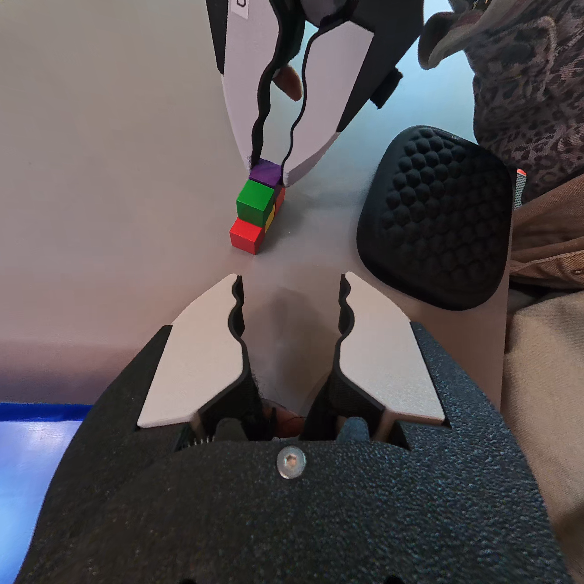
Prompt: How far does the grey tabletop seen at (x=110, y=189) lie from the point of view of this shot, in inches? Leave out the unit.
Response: 7.7

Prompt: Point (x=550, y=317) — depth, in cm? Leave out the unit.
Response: 18.9

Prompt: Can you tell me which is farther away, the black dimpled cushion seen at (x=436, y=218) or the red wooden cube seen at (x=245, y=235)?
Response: black dimpled cushion

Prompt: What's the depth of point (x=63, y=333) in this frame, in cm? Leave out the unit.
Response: 15.8

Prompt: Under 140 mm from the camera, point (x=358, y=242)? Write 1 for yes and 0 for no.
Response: 0

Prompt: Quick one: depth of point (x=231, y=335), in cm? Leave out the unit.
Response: 8.6

